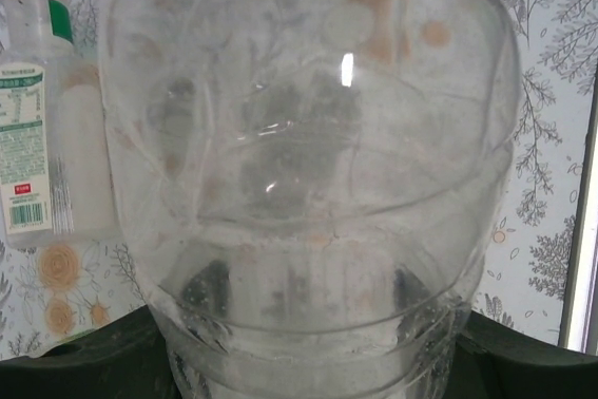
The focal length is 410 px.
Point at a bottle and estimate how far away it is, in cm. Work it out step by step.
Location: (311, 120)
Edge pixels: (120, 220), (493, 220)
Span in pixels = 493 - 120 = 373 px
Physical span: about 28.5 cm
Depth = focal length * physical span / span in pixels = 410 * 28.5 / 373 = 31.3 cm
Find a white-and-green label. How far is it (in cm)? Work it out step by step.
Location: (16, 86)
Edge pixels: (14, 63), (23, 231)
Span in pixels = sqrt((23 - 14)^2 + (231 - 63)^2) = 168 px
Physical span: about 11.6 cm
Depth = focal length * physical span / span in pixels = 410 * 11.6 / 168 = 28.3 cm
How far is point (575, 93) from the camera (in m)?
0.261
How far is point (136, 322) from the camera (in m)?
0.092
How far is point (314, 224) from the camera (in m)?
0.328
